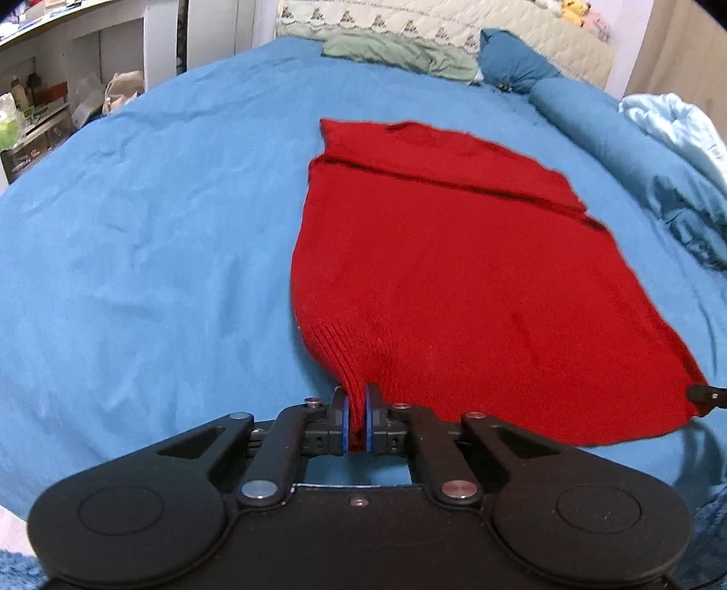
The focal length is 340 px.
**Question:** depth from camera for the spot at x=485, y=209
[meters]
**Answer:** 0.358

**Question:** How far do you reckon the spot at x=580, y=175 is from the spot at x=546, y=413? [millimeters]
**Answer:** 609

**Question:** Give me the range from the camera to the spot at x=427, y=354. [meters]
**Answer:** 0.219

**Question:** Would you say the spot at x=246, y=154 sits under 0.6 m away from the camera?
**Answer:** yes

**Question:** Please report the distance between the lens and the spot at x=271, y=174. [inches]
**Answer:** 13.1

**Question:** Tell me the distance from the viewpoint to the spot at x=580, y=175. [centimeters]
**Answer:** 55.2

